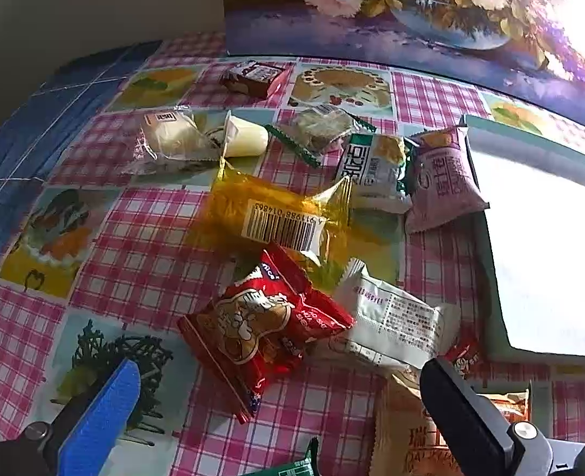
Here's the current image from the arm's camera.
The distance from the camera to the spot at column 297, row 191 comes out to 10.5 inches.
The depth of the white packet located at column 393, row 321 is 7.2 inches.
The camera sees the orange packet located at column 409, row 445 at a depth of 5.1 inches.
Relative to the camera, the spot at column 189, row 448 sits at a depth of 6.2 inches.
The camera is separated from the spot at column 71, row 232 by 10.0 inches.
